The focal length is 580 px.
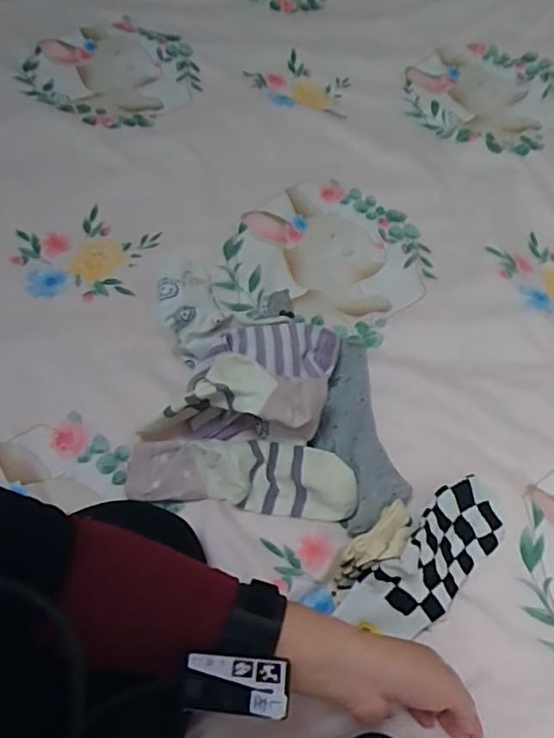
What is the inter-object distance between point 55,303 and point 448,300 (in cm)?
46.8

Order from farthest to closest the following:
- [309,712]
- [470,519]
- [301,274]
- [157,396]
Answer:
1. [301,274]
2. [157,396]
3. [470,519]
4. [309,712]

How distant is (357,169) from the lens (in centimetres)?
80.7

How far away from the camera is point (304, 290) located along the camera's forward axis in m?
0.716

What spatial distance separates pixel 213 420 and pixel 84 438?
131mm

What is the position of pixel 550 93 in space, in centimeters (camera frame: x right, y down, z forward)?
(43.8, -44.0, 93.1)

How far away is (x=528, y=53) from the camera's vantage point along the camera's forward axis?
0.975 meters

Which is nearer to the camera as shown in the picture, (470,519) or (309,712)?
(309,712)

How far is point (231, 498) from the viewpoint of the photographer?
56.4 cm

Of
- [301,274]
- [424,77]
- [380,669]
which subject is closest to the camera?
[380,669]

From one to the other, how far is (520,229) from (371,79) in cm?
36.2

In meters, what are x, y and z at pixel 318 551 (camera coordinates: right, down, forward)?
(0.040, 0.175, 0.560)

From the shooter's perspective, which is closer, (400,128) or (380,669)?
(380,669)

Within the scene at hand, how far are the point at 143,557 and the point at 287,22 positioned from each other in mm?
913

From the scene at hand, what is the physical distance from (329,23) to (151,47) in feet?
1.005

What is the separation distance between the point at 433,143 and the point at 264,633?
29.21 inches

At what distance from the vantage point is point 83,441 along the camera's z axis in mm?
589

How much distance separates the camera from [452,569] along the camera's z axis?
0.542 meters

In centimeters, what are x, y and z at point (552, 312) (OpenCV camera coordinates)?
(33.5, -6.8, 70.8)

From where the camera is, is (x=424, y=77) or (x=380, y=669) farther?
(x=424, y=77)

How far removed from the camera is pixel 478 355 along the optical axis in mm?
674

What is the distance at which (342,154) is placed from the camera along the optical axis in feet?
2.717

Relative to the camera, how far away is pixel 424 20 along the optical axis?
100.9 cm
